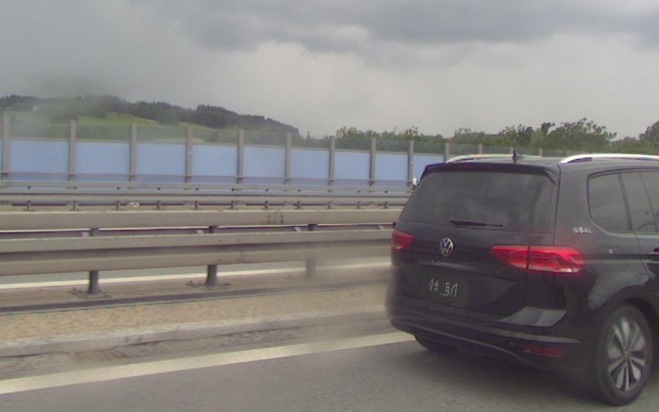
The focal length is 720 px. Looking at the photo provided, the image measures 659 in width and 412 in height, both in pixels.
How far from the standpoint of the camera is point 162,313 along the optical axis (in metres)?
3.36

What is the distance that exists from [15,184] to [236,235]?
17.6 meters

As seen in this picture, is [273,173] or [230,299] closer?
[230,299]

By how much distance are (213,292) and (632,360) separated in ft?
10.6

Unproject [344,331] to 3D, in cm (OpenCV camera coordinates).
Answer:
(6, 64, 395)

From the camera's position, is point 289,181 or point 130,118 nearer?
point 130,118

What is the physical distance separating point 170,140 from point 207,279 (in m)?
20.8

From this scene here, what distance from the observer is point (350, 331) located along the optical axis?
3.92m

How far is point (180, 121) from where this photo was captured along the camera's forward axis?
23.5 metres

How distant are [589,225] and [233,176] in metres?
20.5

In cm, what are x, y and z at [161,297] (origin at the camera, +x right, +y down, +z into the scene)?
(-84, 44, 353)

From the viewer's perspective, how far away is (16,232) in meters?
6.32

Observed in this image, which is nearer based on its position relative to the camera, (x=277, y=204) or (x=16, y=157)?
(x=16, y=157)

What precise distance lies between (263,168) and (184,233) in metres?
22.5

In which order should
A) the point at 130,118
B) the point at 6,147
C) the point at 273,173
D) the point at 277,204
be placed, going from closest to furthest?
the point at 6,147
the point at 130,118
the point at 277,204
the point at 273,173

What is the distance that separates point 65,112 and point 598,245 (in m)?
19.0

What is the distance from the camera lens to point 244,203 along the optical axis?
77.9 feet

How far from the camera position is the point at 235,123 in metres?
24.8

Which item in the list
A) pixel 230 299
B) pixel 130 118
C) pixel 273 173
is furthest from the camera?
pixel 273 173

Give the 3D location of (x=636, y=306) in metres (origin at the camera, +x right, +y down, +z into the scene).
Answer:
(2.05, 0.65, 5.30)

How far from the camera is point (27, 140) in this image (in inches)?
807

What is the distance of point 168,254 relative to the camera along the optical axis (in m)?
3.31

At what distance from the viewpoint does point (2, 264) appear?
6.08m
